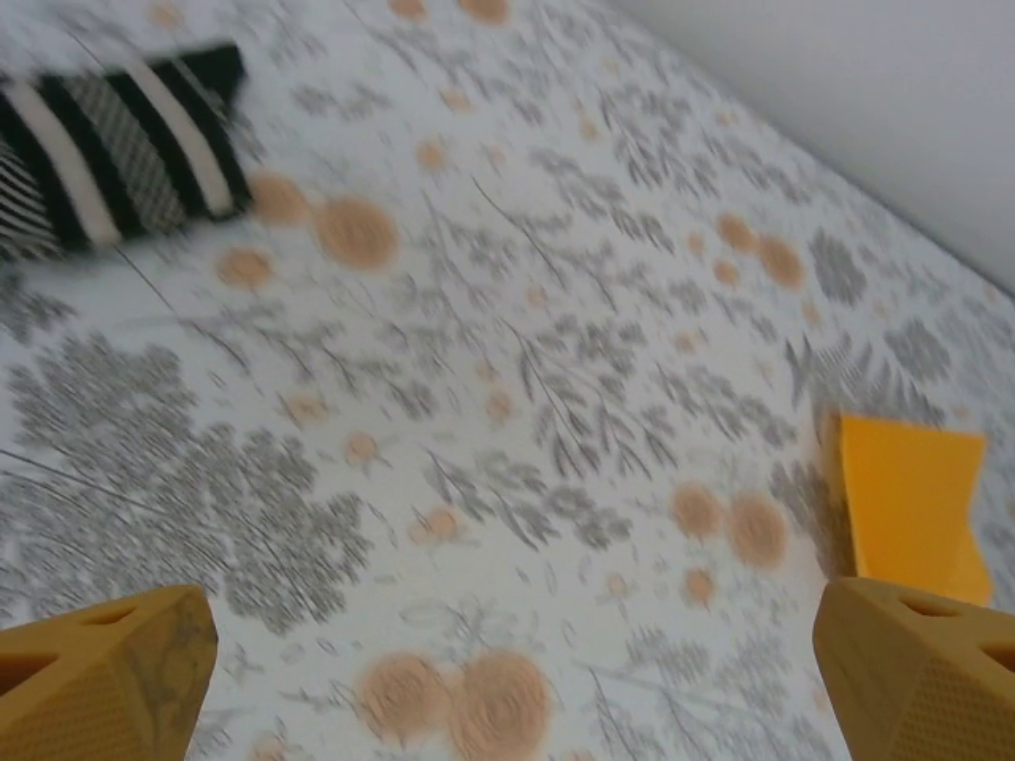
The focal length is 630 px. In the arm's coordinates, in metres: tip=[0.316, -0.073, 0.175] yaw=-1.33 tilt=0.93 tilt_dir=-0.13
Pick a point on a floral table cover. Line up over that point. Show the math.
Floral table cover: at (467, 419)
Spot straight below the gripper: (321, 636)
Error right in the image ≈ 0.057 m
Error up in the image ≈ 0.094 m
Image right, in the arm's axes = (cos(yaw), sin(yaw)) = (cos(-1.33), sin(-1.33)) = (0.238, -0.971)
Image up, in the arm's axes = (-sin(yaw), cos(yaw)) = (0.971, 0.238)
Move = error right * image right + error up * image up = 0.057 * (0.238, -0.971) + 0.094 * (0.971, 0.238) = (0.105, -0.033) m
Target = tip + move = (0.316, -0.073) + (0.105, -0.033) = (0.421, -0.106) m
Length of the move = sqrt(0.105^2 + (-0.033)^2) = 0.110 m
Lined up already (within 0.02 m)? 0.110 >= 0.02, so no
